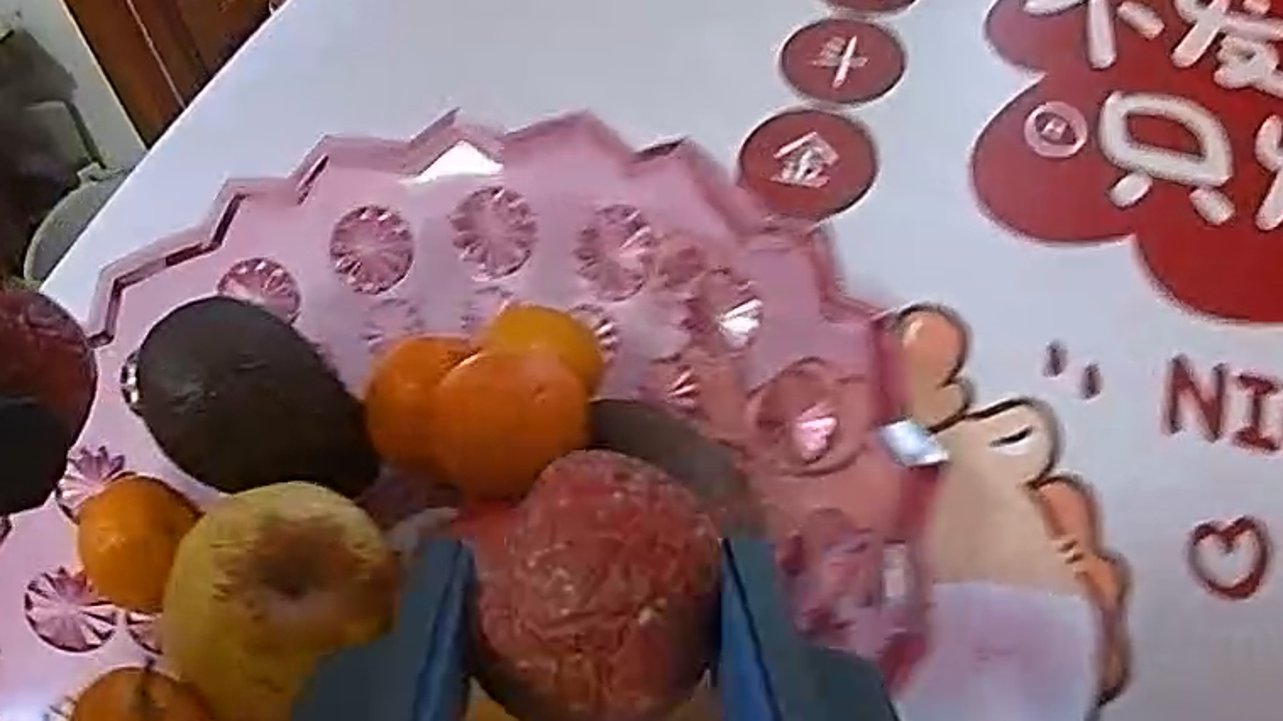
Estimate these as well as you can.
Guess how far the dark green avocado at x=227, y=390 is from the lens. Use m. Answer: I'd say 0.290 metres.
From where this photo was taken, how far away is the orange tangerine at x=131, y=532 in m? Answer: Around 0.271 metres.
